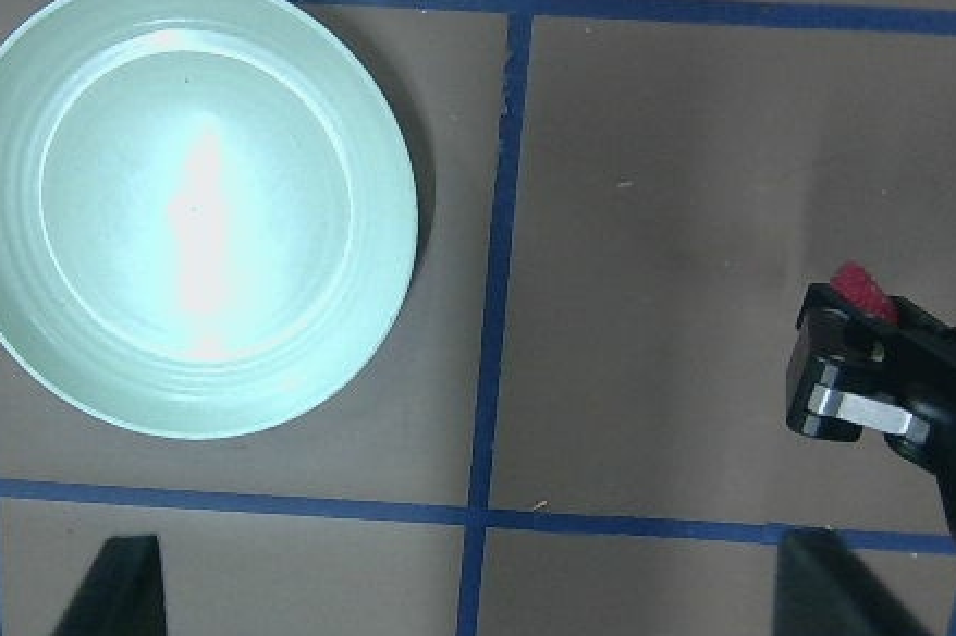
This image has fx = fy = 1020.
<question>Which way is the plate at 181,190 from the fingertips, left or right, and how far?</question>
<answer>Left by 11.1 cm.</answer>
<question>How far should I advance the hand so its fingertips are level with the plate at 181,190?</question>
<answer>29.7 cm.</answer>
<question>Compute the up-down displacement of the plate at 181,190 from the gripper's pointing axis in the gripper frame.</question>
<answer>Up by 2.9 cm.</answer>
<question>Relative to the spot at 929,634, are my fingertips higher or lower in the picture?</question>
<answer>Higher.</answer>
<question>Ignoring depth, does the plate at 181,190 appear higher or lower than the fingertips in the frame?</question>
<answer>Higher.</answer>
